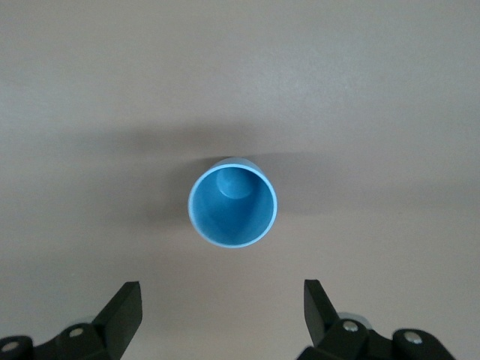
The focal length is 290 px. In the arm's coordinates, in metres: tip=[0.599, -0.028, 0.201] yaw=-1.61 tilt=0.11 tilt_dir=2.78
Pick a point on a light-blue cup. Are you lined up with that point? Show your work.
Light-blue cup: at (232, 200)
Where the gripper would land: (237, 193)
Offset right in the image ≈ -0.006 m
Offset up in the image ≈ -0.007 m
Image right, in the arm's axes = (cos(yaw), sin(yaw)) = (cos(-1.61), sin(-1.61)) = (-0.039, -0.999)
Image up, in the arm's axes = (-sin(yaw), cos(yaw)) = (0.999, -0.039)
Move = offset right * image right + offset up * image up = -0.006 * (-0.039, -0.999) + (-0.007) * (0.999, -0.039) = (-0.007, 0.006) m
New position = tip + move = (0.599, -0.028) + (-0.007, 0.006) = (0.592, -0.022) m
Distance to move = sqrt((-0.007)^2 + 0.006^2) = 0.009 m
Lined up (within 0.02 m)? 0.009 < 0.02, so yes
